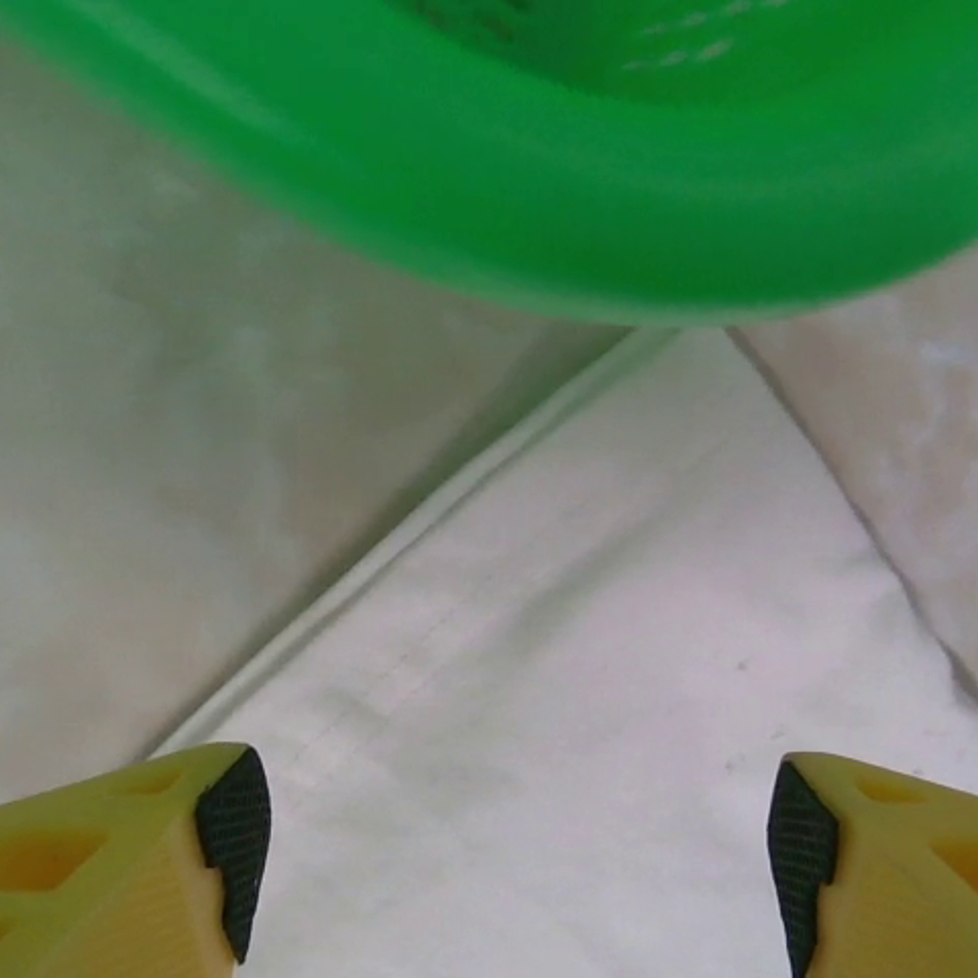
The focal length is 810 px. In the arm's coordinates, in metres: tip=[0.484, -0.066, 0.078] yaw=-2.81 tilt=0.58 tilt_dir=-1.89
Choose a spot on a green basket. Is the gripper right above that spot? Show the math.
Green basket: pixel (628, 161)
Going straight down, the gripper lands at: (397, 677)
Error right in the picture ≈ -0.006 m, ignoring height (the point only appears right of the landing spot because of the viewpoint)
Error up in the picture ≈ 0.059 m
Picture right, in the arm's axes = (cos(yaw), sin(yaw)) = (cos(-2.81), sin(-2.81)) = (-0.946, -0.326)
Picture up, in the arm's axes = (-sin(yaw), cos(yaw)) = (0.326, -0.946)
Move = error right * picture right + error up * picture up = -0.006 * (-0.946, -0.326) + 0.059 * (0.326, -0.946) = (0.025, -0.054) m
New position = tip + move = (0.484, -0.066) + (0.025, -0.054) = (0.509, -0.120) m
Length of the move = sqrt(0.025^2 + (-0.054)^2) = 0.060 m
Lined up (within 0.02 m)? 0.060 >= 0.02, so no
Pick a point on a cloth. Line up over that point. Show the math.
Cloth: pixel (522, 734)
Going straight down, the gripper lands at: (397, 677)
Error right in the picture ≈ 0.024 m
Error up in the picture ≈ -0.013 m
Picture right, in the arm's axes = (cos(yaw), sin(yaw)) = (cos(-2.81), sin(-2.81)) = (-0.946, -0.326)
Picture up, in the arm's axes = (-sin(yaw), cos(yaw)) = (0.326, -0.946)
Move = error right * picture right + error up * picture up = 0.024 * (-0.946, -0.326) + (-0.013) * (0.326, -0.946) = (-0.027, 0.004) m
New position = tip + move = (0.484, -0.066) + (-0.027, 0.004) = (0.457, -0.062) m
Length of the move = sqrt((-0.027)^2 + 0.004^2) = 0.027 m
Already lined up (within 0.02 m)? 0.027 >= 0.02, so no
